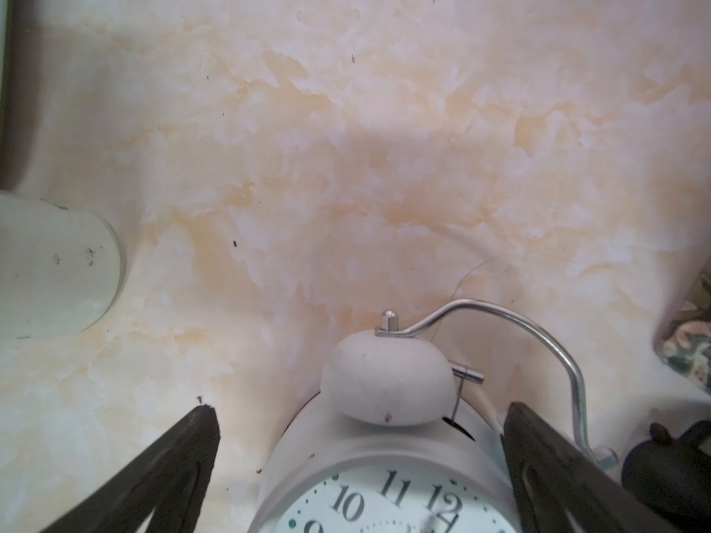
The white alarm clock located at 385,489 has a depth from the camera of 8.8 cm.
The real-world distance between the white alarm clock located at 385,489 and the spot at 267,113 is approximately 16.2 cm.
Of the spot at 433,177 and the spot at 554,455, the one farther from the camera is the spot at 433,177.
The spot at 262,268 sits 15.0 cm from the camera.
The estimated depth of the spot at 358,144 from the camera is 15.1 cm.
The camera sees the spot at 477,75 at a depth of 15.0 cm.
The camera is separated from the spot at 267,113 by 15.6 cm.
